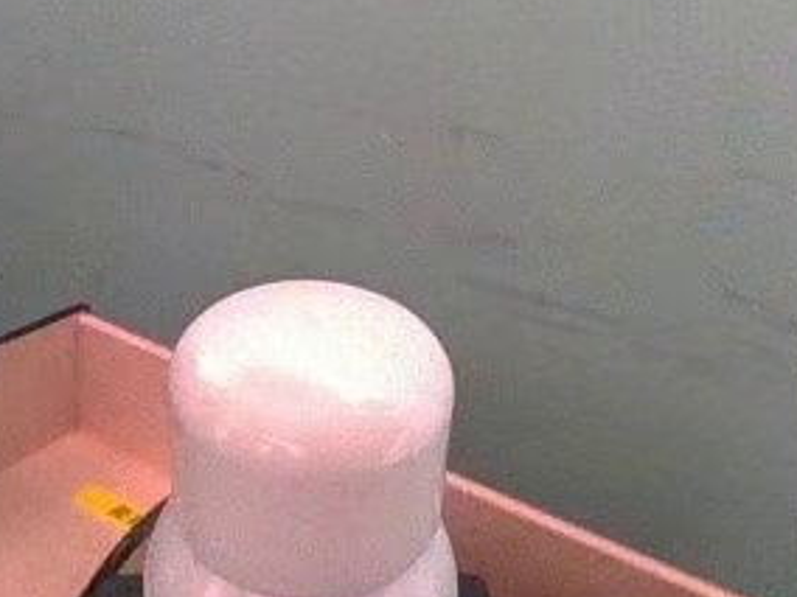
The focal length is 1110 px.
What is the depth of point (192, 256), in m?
0.53
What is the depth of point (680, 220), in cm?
38.2
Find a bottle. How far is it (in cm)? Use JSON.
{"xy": [296, 564], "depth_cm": 12.4}
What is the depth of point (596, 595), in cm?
33.0
